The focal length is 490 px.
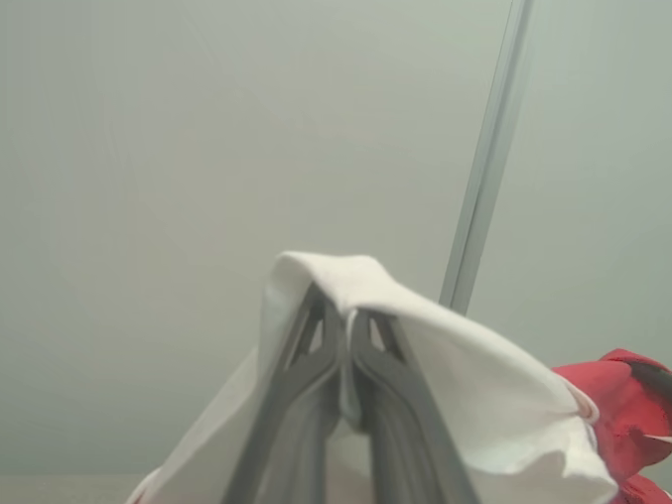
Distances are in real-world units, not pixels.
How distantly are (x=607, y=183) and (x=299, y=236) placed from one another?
412mm

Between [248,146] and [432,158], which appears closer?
[248,146]

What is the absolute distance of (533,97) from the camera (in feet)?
1.873

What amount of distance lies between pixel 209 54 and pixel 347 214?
210 millimetres

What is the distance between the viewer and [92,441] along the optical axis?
51.5 centimetres

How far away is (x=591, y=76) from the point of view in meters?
0.589

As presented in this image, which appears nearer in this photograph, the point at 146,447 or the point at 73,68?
the point at 73,68

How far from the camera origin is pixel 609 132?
61.0 centimetres

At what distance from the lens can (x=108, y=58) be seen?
0.465m

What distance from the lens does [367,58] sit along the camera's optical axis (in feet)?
1.670

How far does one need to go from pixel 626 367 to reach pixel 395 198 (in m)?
0.291

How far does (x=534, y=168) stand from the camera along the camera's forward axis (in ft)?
1.937

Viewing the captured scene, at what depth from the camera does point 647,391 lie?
1.039 feet

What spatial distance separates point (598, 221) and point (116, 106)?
58.6cm

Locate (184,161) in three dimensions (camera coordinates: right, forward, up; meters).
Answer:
(-0.153, 0.496, 0.091)

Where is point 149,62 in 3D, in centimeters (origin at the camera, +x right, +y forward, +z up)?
(-17.9, 47.0, 18.2)

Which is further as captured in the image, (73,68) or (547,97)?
(547,97)
